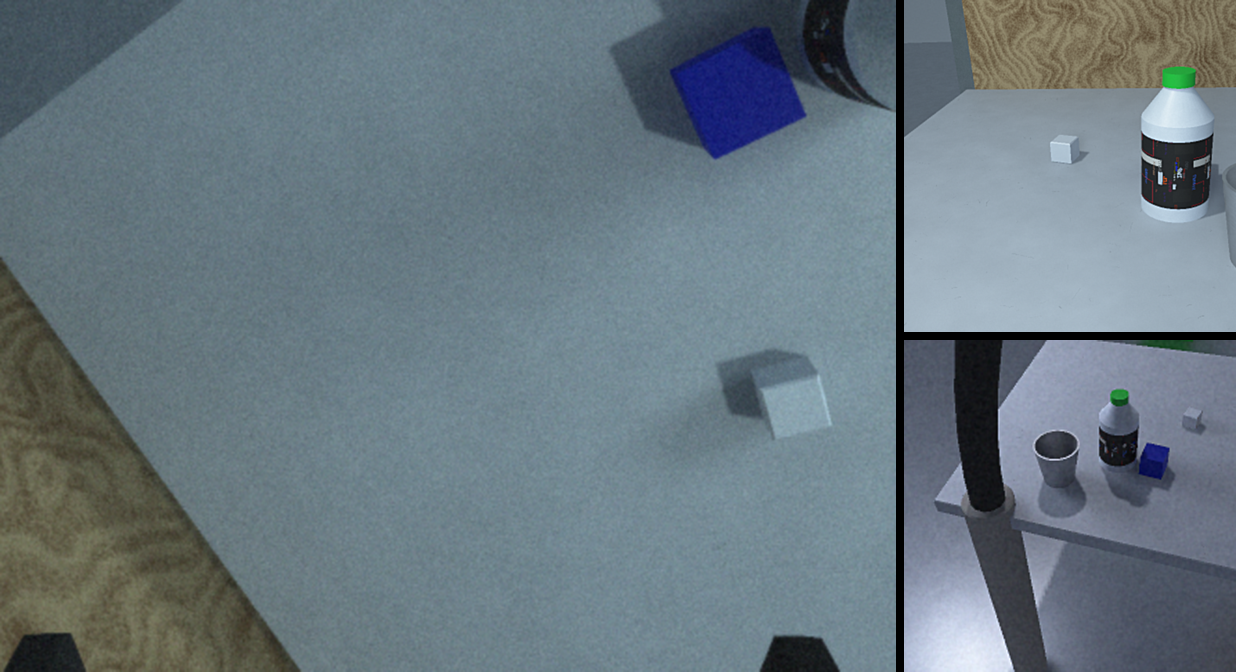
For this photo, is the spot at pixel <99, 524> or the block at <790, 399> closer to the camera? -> The block at <790, 399>
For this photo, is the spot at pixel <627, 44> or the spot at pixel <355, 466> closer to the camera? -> The spot at pixel <627, 44>
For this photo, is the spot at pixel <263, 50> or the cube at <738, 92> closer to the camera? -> The cube at <738, 92>
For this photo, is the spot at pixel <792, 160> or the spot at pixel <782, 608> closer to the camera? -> The spot at pixel <792, 160>
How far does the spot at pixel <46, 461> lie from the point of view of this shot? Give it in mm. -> 581 millimetres
